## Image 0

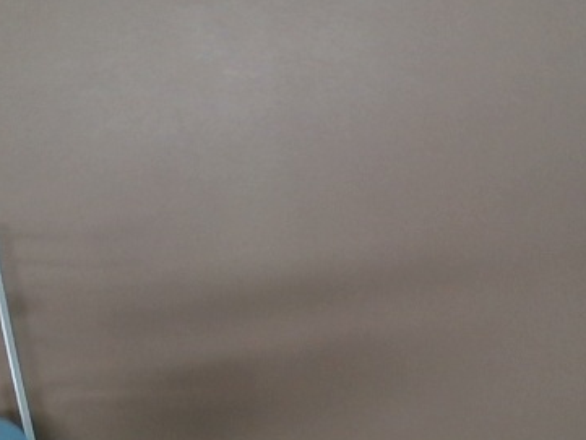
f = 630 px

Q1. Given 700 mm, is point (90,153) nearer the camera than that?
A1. yes

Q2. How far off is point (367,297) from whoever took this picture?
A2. Somewhere near 545 mm.

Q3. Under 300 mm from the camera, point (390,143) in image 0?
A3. no

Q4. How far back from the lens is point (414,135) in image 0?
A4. 534 mm.

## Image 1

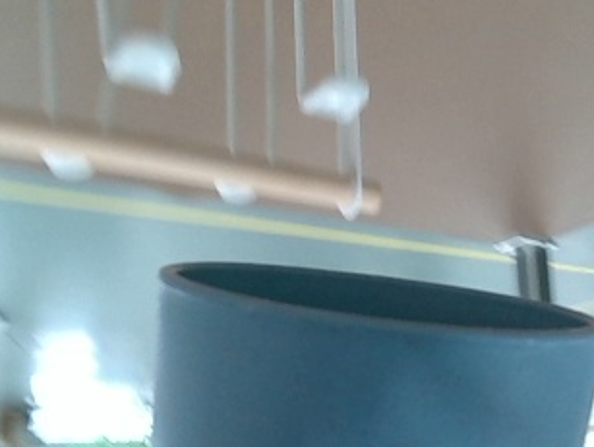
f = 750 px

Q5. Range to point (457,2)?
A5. The depth is 492 mm.

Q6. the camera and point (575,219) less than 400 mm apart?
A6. no

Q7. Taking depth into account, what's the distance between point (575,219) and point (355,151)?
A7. Looks like 653 mm.

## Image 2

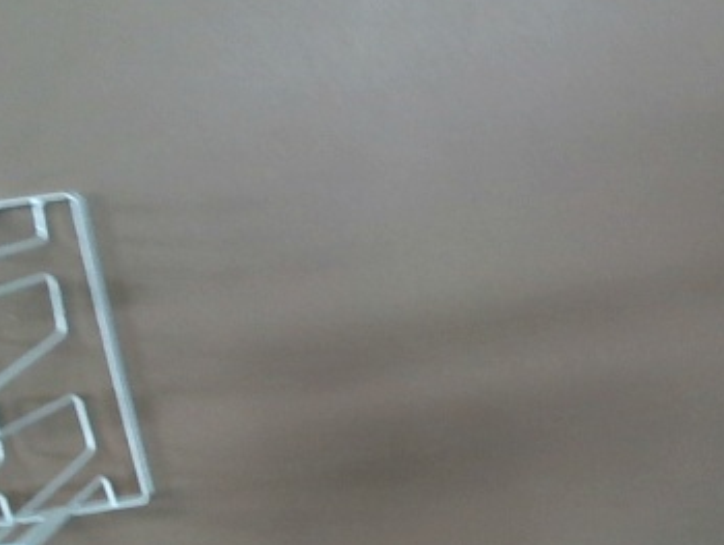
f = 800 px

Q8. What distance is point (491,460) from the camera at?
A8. 580 mm from the camera.

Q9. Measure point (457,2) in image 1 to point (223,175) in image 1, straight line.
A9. They're about 254 mm apart.

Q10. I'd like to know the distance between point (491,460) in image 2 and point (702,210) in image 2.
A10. 234 mm

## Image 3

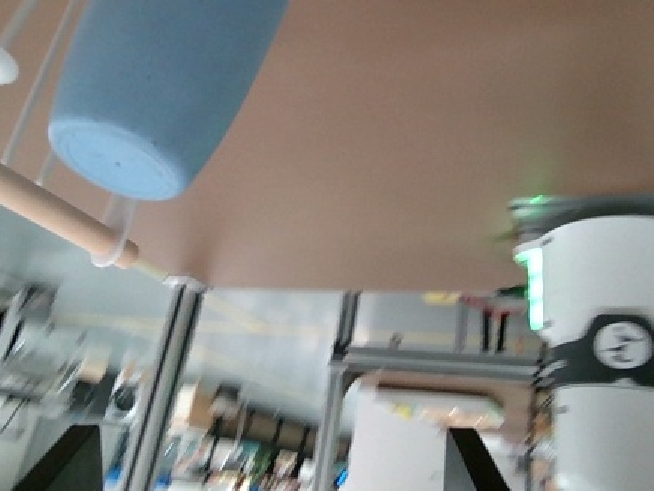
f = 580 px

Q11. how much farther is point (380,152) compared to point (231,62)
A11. I'd say 262 mm.

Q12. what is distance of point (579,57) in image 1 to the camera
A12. The depth is 552 mm.

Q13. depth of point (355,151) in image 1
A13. Somewhere near 345 mm.

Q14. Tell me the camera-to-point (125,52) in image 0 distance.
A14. About 508 mm.

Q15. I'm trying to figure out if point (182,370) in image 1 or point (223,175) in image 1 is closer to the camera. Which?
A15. Going with point (182,370) in image 1.

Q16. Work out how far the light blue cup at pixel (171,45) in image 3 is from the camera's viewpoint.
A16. That's 195 mm.

